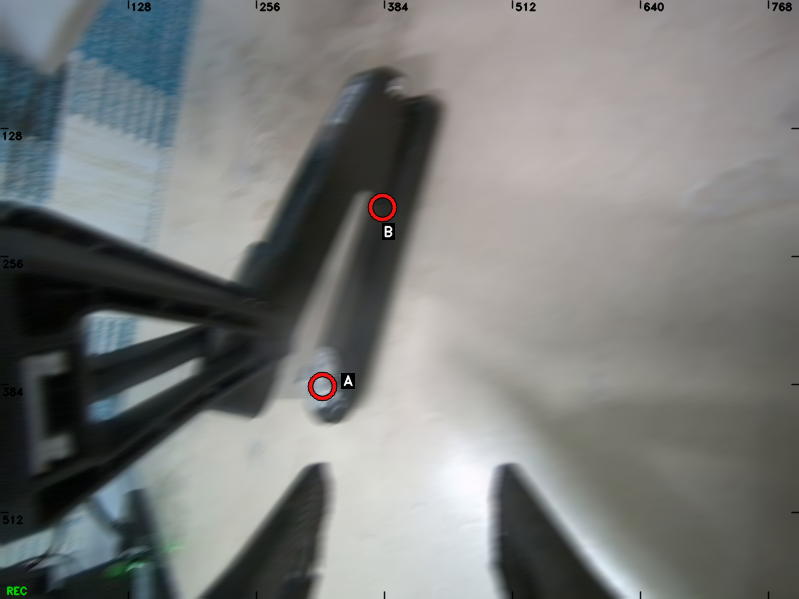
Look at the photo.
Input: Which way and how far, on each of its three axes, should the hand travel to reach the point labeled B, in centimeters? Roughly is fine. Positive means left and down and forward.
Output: [+1, -5, +9]
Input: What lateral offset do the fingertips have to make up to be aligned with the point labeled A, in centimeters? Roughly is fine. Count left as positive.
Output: +4
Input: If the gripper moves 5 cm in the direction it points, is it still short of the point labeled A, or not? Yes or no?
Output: Yes
